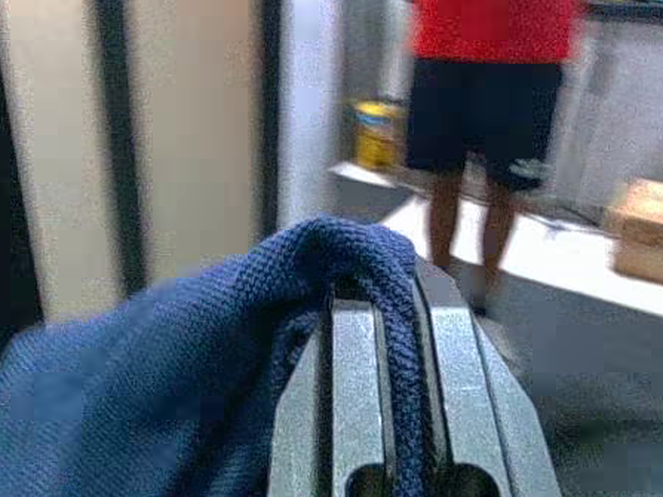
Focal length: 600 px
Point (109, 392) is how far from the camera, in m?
Looks like 0.108 m.
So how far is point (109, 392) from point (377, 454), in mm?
About 60 mm.
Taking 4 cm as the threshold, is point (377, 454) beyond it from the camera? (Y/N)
Y
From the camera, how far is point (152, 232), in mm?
Roughly 1054 mm.
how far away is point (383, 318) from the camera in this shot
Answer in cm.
Roughly 8.7 cm.
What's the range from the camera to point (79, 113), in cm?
Its depth is about 86.7 cm.
